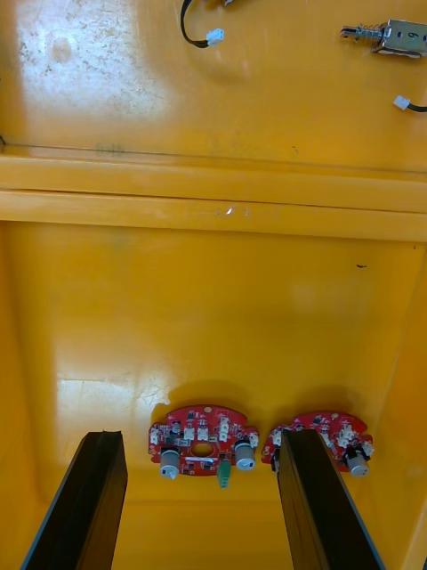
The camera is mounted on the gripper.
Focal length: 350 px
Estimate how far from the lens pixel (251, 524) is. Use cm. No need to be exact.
31

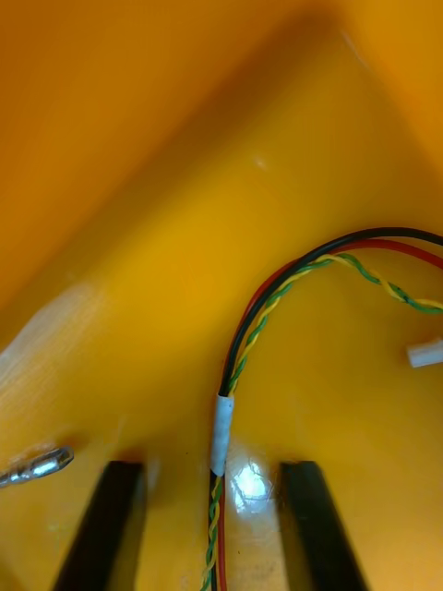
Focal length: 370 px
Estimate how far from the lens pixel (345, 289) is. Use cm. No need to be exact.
9

